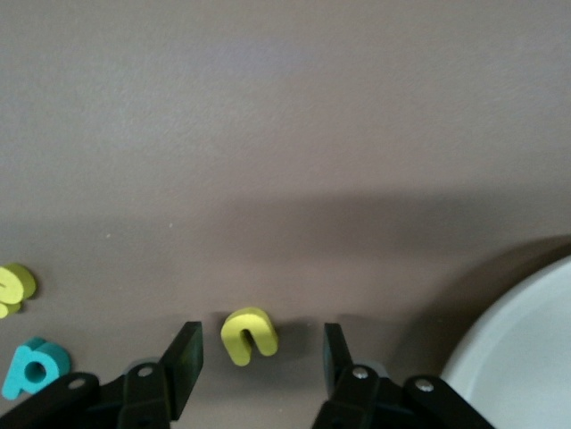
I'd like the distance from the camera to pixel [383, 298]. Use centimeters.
16.5

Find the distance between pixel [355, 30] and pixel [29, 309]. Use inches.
8.1

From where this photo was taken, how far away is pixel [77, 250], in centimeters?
16.7

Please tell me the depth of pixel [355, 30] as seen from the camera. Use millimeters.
148

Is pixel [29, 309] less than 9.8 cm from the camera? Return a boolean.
False

